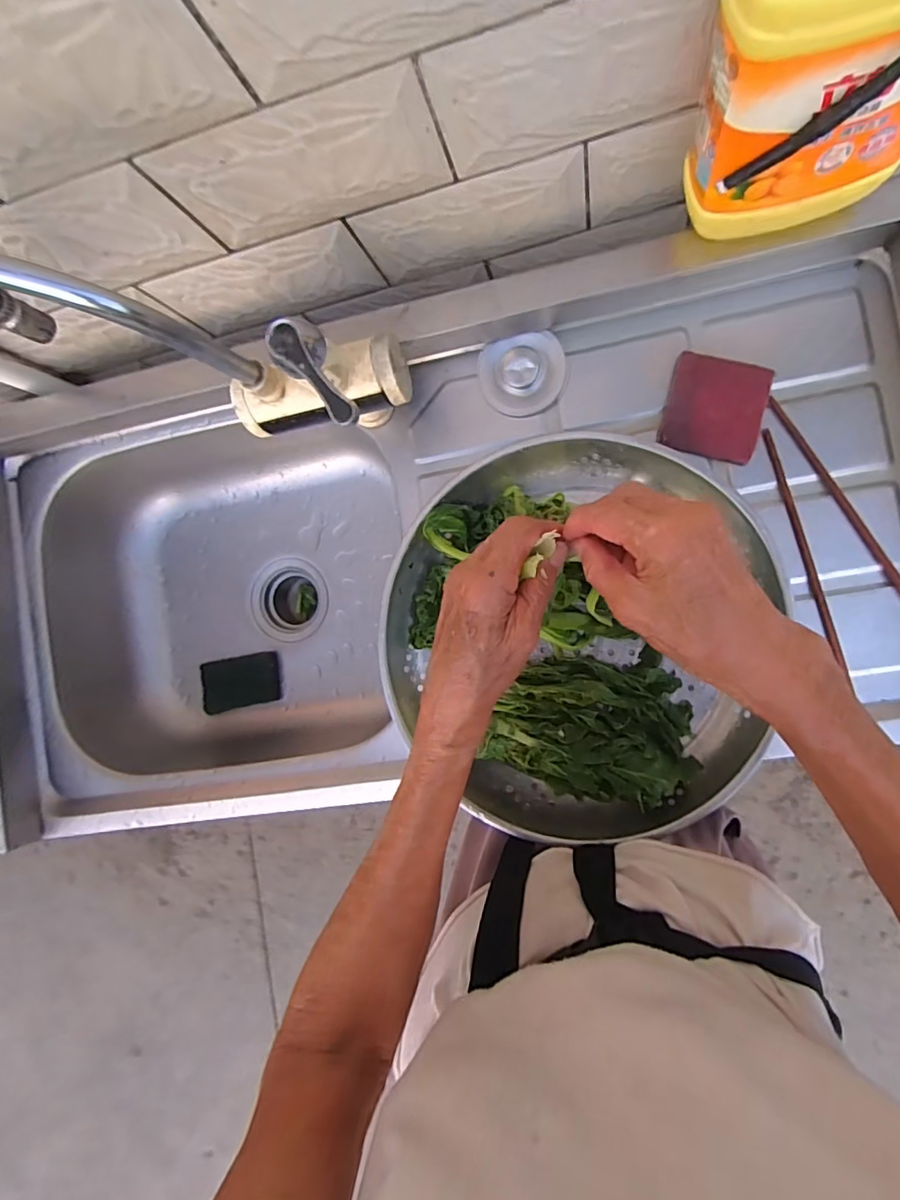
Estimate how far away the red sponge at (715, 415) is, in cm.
47.0
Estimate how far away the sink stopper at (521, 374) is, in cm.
49.6
